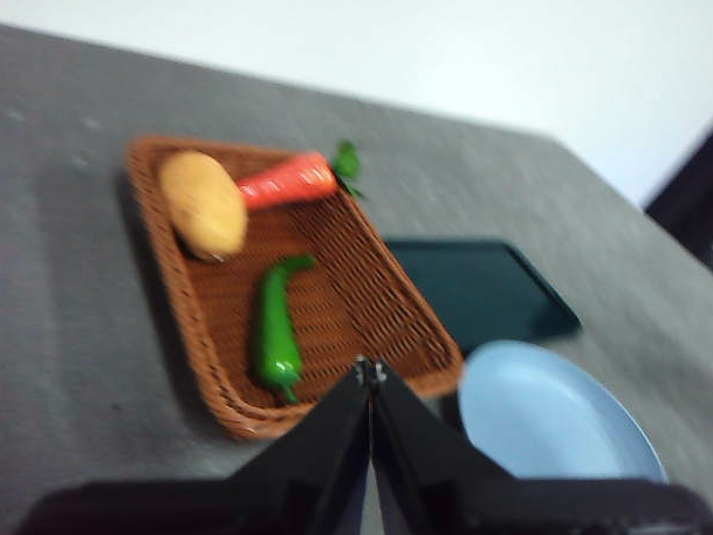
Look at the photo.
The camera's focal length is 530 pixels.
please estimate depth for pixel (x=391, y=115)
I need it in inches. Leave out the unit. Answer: 34.7
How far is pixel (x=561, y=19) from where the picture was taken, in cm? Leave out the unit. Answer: 92.5
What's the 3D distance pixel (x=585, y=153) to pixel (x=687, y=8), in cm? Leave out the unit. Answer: 34.0
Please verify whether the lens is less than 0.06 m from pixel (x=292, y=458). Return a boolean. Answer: False
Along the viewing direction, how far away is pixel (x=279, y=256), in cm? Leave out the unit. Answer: 48.1
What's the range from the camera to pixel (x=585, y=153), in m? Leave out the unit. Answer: 1.240
